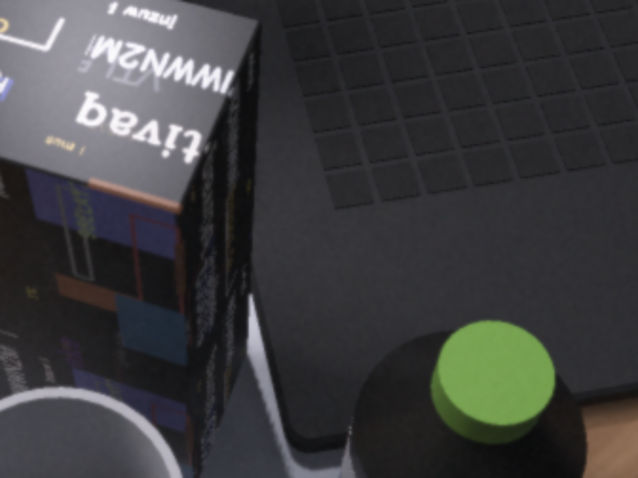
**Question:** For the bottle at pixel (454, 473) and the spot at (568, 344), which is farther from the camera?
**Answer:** The spot at (568, 344)

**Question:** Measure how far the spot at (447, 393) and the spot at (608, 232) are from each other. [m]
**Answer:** Around 0.199 meters

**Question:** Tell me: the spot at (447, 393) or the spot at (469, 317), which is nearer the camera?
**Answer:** The spot at (447, 393)

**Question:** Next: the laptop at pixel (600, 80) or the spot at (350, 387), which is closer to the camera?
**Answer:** The spot at (350, 387)

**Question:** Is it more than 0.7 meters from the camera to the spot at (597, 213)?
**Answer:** No

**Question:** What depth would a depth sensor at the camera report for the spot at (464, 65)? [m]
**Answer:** Around 0.555 meters

